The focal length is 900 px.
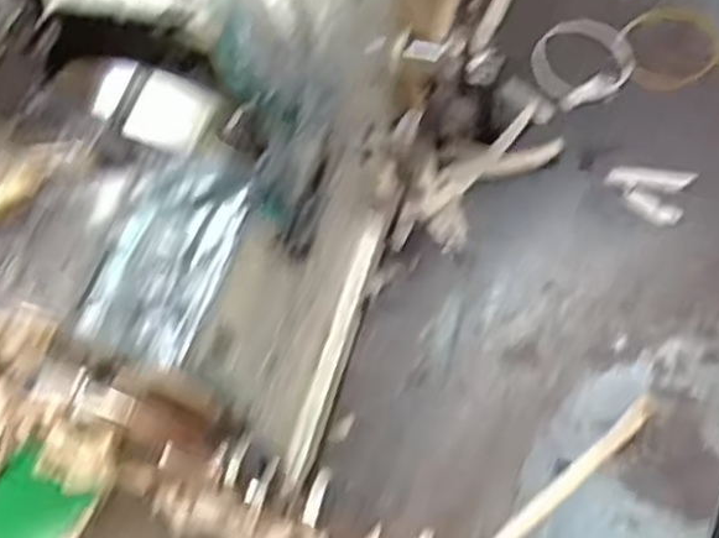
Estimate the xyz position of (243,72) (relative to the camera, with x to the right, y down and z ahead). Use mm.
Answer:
(-43, -73, 339)

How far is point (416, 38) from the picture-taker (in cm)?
43.3

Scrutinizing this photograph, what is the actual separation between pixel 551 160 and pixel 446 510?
0.184m

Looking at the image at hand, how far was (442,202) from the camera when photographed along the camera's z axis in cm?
45.1

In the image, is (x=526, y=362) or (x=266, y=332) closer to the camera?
(x=266, y=332)

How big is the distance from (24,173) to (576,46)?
298mm

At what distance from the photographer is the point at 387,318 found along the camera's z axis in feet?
1.403

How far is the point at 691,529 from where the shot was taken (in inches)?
14.34

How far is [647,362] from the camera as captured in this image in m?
0.398

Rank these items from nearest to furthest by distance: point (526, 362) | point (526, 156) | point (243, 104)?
point (243, 104), point (526, 362), point (526, 156)

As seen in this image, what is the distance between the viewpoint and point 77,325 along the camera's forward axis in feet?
0.971

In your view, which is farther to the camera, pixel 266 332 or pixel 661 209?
pixel 661 209

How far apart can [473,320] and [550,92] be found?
13.6 centimetres

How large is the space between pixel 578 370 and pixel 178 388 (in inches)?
7.43

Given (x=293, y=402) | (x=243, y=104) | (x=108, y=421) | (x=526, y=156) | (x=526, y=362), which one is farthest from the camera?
(x=526, y=156)

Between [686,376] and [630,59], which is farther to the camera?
[630,59]

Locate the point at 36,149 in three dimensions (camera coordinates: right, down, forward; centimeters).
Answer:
(-11.0, -4.1, 31.6)

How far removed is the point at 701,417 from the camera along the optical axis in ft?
1.261

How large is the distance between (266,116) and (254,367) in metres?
0.093

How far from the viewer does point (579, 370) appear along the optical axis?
40.4 cm

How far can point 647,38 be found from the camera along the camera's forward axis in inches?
18.81

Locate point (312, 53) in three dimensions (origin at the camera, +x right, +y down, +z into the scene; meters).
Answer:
(-0.018, -0.084, 0.355)

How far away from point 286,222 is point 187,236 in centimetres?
4.1
